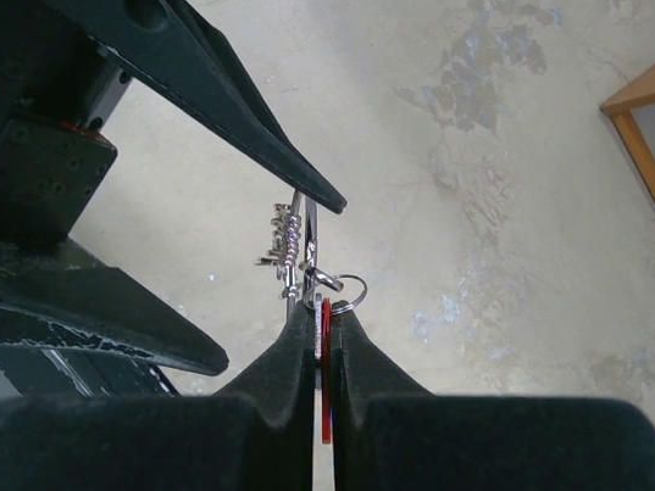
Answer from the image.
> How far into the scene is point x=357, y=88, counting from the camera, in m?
It's about 0.498 meters away.
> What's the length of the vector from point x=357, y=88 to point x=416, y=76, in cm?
It's about 6.5 centimeters.
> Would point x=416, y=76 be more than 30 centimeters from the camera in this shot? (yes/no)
Yes
